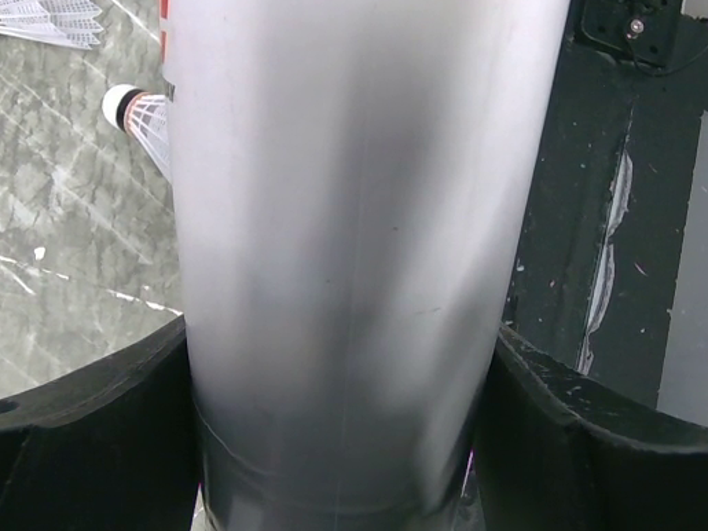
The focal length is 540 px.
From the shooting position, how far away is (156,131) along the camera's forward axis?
289 mm

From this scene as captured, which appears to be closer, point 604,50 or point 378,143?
point 378,143

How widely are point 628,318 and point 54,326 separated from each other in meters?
0.338

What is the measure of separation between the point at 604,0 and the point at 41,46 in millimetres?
366

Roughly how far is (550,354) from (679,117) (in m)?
0.192

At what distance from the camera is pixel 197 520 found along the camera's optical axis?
289 millimetres

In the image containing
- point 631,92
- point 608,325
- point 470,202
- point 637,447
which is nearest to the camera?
point 637,447

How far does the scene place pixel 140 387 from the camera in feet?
0.303

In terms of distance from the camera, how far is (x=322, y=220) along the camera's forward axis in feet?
0.231

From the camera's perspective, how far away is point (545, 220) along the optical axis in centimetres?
33.9

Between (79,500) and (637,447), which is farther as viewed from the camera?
(79,500)

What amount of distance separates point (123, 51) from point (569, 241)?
0.300 metres

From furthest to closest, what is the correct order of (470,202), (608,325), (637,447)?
(608,325) > (470,202) > (637,447)

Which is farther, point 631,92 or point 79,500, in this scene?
point 631,92

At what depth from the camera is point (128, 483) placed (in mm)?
89

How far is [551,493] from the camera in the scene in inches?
2.97

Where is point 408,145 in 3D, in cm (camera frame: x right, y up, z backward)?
(0.7, 1.5, -6.6)

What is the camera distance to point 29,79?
31.5 cm

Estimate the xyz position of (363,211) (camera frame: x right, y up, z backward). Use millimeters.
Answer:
(1, 7, -70)

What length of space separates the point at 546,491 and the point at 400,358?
0.029m

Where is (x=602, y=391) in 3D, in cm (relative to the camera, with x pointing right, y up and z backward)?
(4.1, -2.1, -8.8)

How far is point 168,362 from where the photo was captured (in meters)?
0.105

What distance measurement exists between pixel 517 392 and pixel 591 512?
32mm
